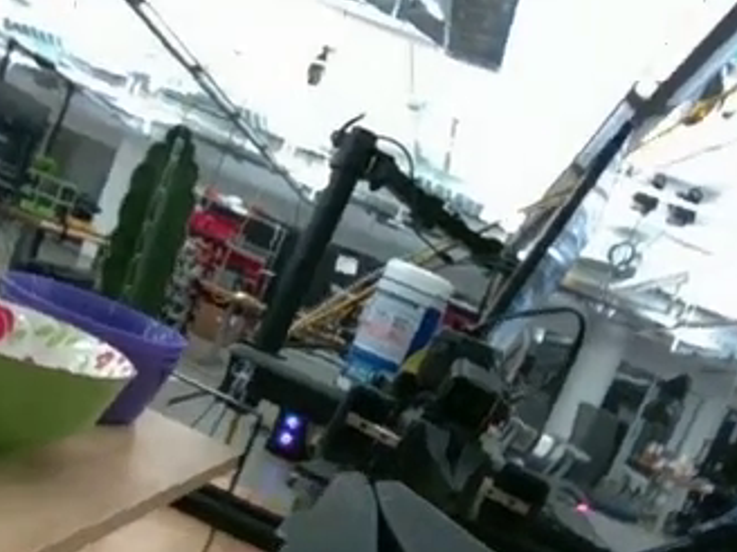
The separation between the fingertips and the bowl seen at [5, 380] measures 9.1 inches.
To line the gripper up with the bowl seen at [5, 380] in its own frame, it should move 5.4 inches to the left and 1.7 inches down.
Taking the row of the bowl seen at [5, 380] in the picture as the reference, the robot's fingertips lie below it.
